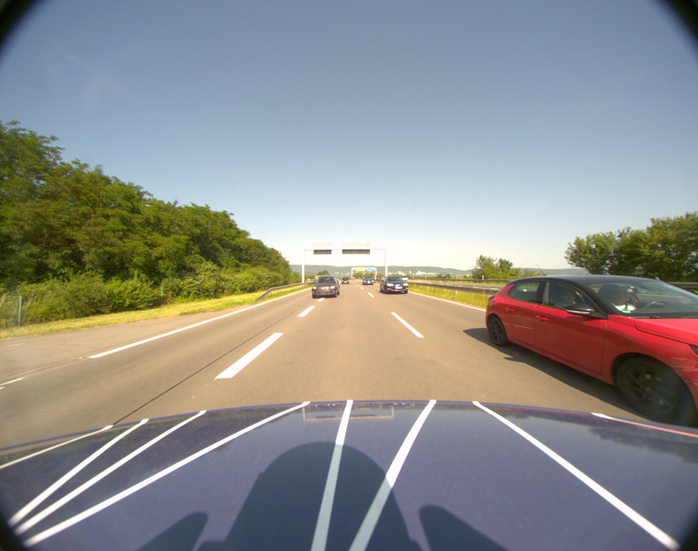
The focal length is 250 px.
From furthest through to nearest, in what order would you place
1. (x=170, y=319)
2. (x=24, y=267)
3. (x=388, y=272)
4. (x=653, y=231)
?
(x=388, y=272), (x=653, y=231), (x=24, y=267), (x=170, y=319)

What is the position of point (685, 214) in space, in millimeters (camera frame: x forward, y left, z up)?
(17751, -24281, 4592)

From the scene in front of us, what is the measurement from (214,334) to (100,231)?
16786 millimetres

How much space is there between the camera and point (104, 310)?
15686mm

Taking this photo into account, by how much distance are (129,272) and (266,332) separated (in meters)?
22.4

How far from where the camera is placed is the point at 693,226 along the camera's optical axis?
17.4 meters

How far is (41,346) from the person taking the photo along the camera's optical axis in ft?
24.0

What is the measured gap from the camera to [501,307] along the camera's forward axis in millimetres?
4948

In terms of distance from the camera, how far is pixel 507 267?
39.6 m

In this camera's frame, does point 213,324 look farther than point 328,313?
No

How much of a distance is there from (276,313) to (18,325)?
13286 mm

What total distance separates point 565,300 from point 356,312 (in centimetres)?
734

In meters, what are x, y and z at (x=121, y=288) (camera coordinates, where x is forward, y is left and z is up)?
(17.10, 15.93, -0.72)

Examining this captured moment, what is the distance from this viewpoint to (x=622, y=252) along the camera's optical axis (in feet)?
71.8

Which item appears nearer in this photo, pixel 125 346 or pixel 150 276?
pixel 125 346

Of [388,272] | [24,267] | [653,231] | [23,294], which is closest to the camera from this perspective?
[23,294]

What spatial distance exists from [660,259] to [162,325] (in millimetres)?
32875

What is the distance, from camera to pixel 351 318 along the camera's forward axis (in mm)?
9504

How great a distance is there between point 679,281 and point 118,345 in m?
31.7

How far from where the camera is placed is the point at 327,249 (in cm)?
4532

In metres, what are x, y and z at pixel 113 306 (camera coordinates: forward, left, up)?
(15.91, 15.39, -1.85)

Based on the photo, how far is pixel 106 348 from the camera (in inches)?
259

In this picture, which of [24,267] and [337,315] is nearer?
[337,315]
